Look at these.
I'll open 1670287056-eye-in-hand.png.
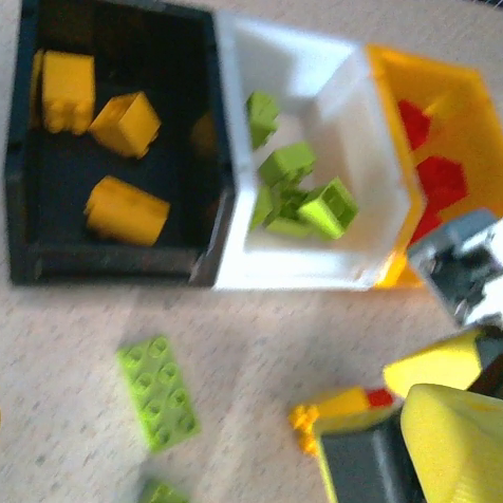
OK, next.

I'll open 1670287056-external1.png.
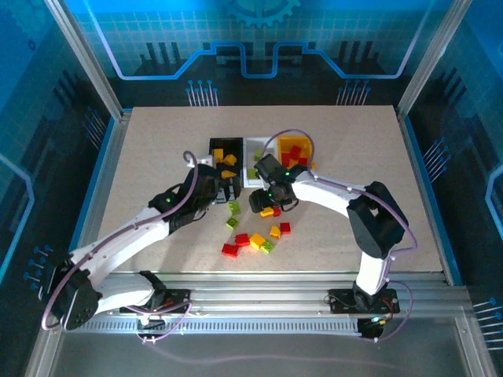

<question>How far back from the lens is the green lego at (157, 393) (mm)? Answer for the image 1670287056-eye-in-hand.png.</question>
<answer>Roughly 244 mm.</answer>
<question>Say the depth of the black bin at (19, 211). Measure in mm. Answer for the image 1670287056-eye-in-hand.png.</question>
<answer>Roughly 204 mm.</answer>
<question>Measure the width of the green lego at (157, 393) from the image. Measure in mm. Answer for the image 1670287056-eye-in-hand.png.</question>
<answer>Roughly 32 mm.</answer>
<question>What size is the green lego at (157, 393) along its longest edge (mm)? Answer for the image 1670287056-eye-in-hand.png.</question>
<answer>Roughly 62 mm.</answer>
